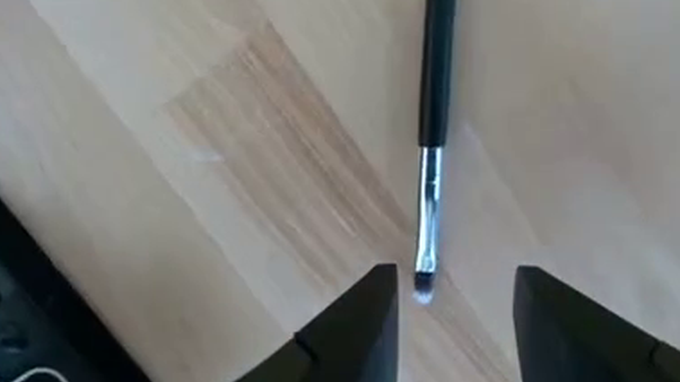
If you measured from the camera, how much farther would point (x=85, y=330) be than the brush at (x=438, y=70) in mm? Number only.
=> 54
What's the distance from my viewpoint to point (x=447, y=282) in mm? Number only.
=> 140
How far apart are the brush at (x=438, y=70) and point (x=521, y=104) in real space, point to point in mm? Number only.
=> 19
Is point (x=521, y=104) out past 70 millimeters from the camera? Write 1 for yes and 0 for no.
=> 1
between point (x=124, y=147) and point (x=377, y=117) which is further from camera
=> point (x=124, y=147)
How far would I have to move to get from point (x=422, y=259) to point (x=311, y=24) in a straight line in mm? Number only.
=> 60
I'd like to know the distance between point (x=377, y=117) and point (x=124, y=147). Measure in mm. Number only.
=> 66
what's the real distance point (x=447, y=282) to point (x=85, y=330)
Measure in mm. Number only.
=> 107
